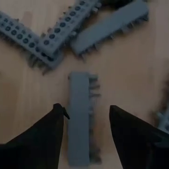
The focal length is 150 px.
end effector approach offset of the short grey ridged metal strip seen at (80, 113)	1.0 in
